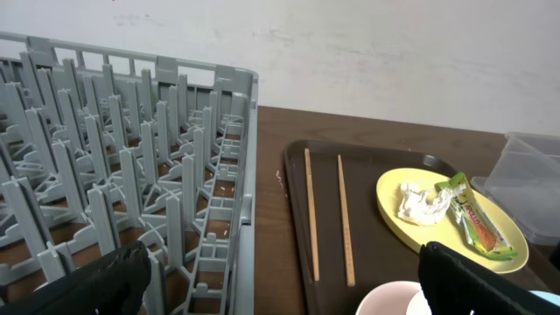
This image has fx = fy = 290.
**Question:** What about the chopsticks at column 311, row 213, within 560 mm of the jaw tips? Answer yes or no.
**Answer:** Yes

**Question:** how far is the plate at column 437, row 228 in front of gripper along the direction its pointing
(in mm) Leave out the unit.
**Answer:** 212

**Question:** The wrapper at column 472, row 220 sideways from the fingers: how far in mm? Leave out the unit. Use signs: + is right.
**Answer:** +245

**Question:** Is it a move to the right to line the TCP up with the plate at column 437, row 228? Answer yes or no.
**Answer:** Yes

**Question:** how far forward must the claw go to be level with the wrapper at column 472, row 220
(in mm) Leave out the unit.
**Answer:** 219

